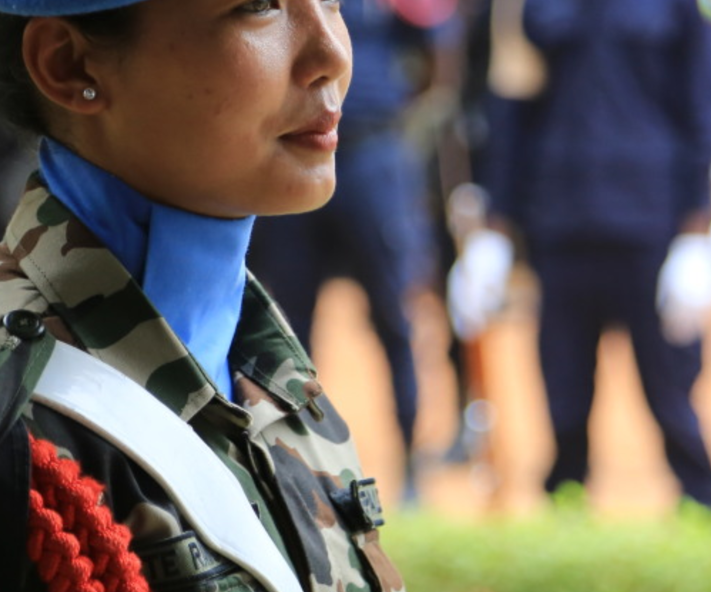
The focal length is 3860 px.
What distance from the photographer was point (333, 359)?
20.1 meters

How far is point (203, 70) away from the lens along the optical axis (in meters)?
2.44

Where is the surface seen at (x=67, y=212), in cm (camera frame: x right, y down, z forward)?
(-19, -6, 258)

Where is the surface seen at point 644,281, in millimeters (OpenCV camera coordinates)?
(815, -40, 10904)

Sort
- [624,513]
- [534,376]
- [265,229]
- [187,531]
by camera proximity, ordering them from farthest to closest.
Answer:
[534,376] → [265,229] → [624,513] → [187,531]

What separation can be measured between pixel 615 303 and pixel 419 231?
127 inches

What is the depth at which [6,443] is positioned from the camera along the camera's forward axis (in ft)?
7.20

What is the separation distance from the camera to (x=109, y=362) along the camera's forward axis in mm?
2456

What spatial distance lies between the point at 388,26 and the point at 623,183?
1.74m

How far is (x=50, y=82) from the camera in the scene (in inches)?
97.8

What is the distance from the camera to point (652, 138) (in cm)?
1088

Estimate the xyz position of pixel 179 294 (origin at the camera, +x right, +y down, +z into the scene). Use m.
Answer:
(-0.12, 0.00, 2.60)

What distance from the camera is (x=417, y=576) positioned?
726cm

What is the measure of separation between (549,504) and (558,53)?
2056 mm

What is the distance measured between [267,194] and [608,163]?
838 cm

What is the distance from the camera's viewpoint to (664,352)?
1083cm

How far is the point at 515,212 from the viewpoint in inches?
454

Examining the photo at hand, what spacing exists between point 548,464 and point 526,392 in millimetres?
6771

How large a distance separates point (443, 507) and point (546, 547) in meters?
5.52

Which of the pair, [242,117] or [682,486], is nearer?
[242,117]

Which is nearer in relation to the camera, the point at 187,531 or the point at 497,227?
the point at 187,531

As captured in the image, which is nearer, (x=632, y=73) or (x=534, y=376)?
(x=632, y=73)

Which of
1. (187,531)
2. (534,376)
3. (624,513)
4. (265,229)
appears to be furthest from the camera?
(534,376)
